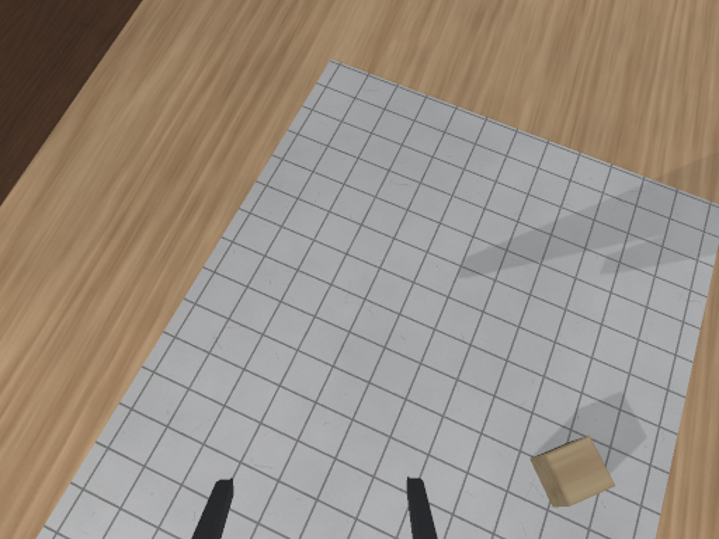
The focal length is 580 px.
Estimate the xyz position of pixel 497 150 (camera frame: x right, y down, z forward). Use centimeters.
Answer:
(7.5, -6.4, 31.2)

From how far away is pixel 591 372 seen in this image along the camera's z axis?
265 millimetres

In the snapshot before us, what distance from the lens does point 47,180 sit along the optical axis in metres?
0.295

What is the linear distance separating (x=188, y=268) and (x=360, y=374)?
9.7 centimetres

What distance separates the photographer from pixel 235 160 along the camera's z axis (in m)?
0.304

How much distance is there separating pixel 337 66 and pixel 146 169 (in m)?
0.121

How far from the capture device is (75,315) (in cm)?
26.8

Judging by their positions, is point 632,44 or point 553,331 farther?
point 632,44

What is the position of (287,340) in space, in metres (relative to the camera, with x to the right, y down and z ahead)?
(-0.033, 0.033, 0.266)

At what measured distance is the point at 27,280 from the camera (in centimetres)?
27.4

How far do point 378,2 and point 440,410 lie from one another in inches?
9.72

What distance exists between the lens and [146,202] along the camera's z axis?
292mm

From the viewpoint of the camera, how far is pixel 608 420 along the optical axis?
25.7 centimetres

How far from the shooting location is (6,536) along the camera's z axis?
0.230 metres

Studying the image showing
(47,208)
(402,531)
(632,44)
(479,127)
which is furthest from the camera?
(632,44)

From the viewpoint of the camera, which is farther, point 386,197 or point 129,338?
point 386,197

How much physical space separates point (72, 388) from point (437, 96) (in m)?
0.238
